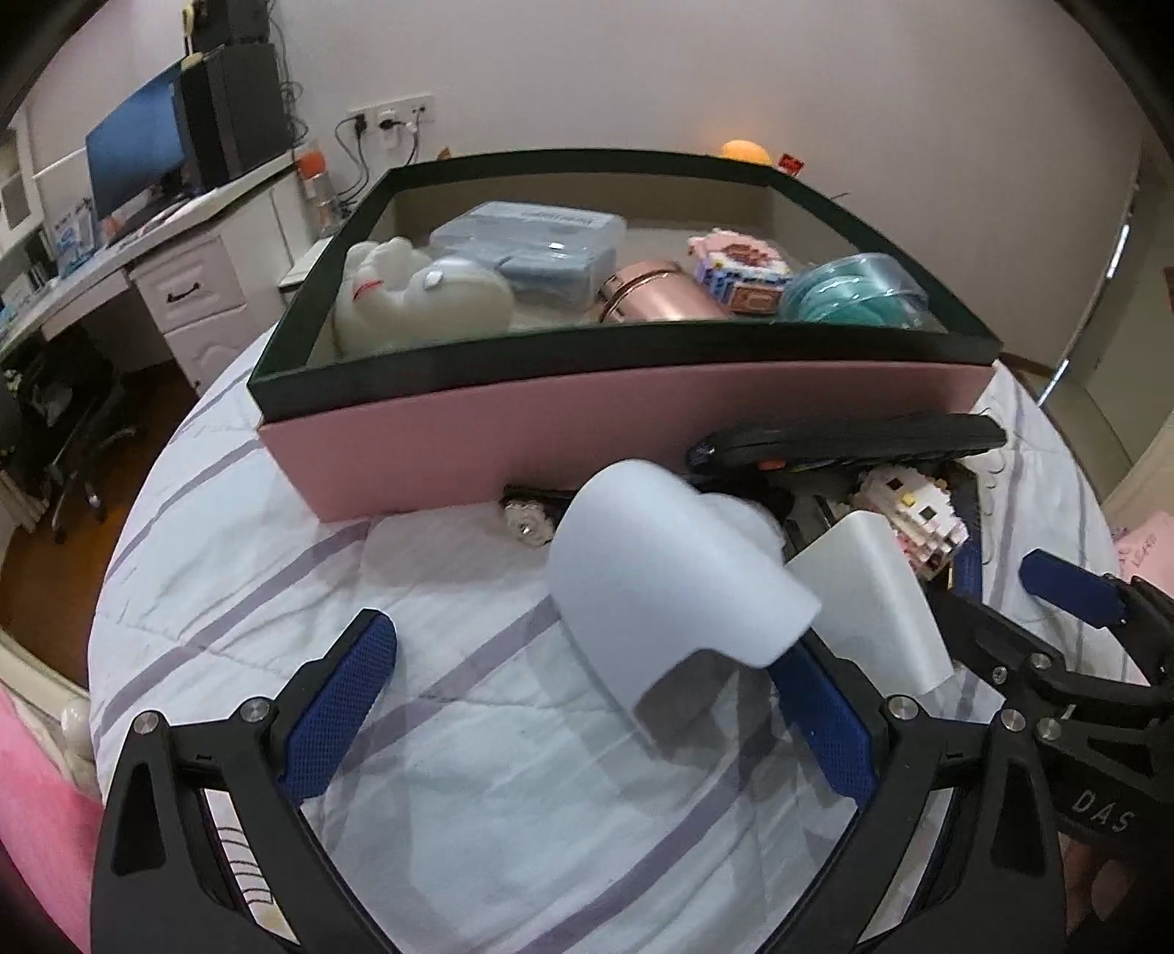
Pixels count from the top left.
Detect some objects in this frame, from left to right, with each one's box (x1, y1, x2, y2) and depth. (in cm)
pink and green box: [249, 150, 1000, 521], 11.2 cm
white animal figurine: [335, 238, 514, 357], 14.1 cm
clear plastic box: [431, 201, 627, 312], 18.4 cm
white curved plastic object: [547, 461, 820, 713], 8.4 cm
rose gold cylinder: [599, 261, 731, 323], 14.3 cm
teal round container: [779, 253, 930, 329], 15.4 cm
white curved plastic object: [788, 511, 953, 696], 8.5 cm
white animal figurine: [852, 466, 969, 580], 10.8 cm

